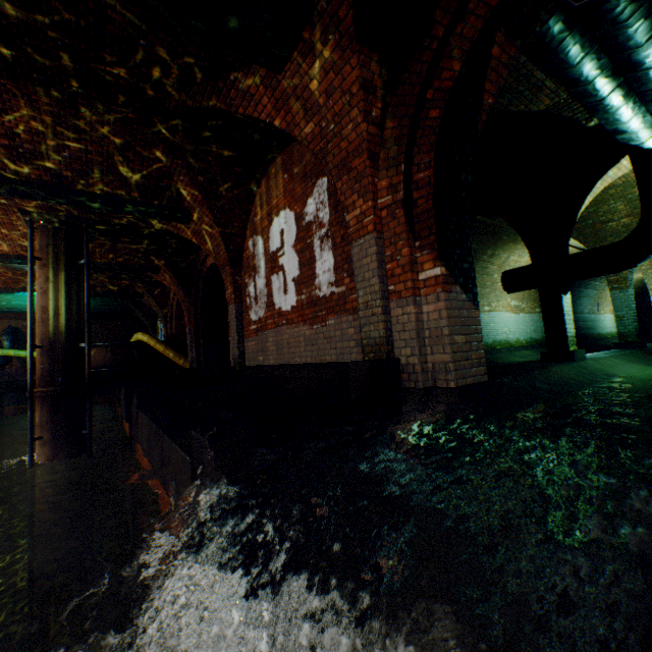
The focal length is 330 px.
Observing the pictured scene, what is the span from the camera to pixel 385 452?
264 centimetres

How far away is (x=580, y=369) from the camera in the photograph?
614cm

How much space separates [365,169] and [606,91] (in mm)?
3571

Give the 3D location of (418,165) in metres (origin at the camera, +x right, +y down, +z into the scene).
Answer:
(1.04, -1.80, 3.66)

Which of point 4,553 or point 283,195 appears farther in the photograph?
point 4,553

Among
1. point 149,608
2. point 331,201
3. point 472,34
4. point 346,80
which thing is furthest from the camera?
point 149,608

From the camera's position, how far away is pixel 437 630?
1.43 metres

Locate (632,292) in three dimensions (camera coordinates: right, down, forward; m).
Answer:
(9.38, -1.01, 9.99)

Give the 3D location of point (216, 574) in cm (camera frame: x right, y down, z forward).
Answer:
(-72, 164, 215)

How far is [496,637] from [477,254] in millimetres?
13257

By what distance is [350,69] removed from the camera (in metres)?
3.54

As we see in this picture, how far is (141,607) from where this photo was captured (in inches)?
274

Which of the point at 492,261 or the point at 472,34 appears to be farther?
the point at 492,261

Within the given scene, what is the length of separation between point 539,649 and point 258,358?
661 cm

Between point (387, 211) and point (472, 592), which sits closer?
point (472, 592)

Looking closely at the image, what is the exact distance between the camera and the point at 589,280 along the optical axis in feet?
66.3

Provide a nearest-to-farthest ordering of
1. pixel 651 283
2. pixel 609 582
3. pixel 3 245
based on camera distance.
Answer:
pixel 609 582 < pixel 3 245 < pixel 651 283

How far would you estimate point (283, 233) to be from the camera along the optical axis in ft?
20.7

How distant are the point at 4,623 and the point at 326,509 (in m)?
11.9

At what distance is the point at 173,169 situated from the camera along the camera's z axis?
640 centimetres

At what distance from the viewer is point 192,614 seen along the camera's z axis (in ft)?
10.5

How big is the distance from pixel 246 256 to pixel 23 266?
959 centimetres

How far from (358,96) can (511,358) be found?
13.5 m
